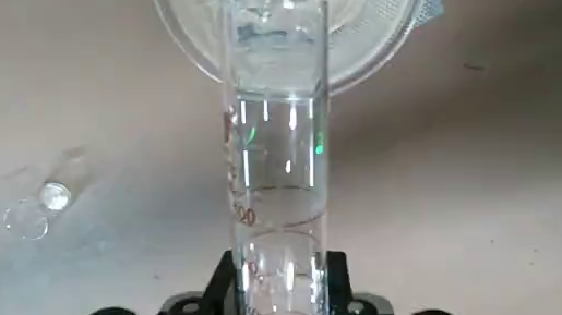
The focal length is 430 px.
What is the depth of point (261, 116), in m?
0.125
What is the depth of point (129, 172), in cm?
42.5
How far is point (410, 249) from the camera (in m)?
0.463
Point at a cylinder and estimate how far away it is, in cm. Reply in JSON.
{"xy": [276, 48], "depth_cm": 12.3}
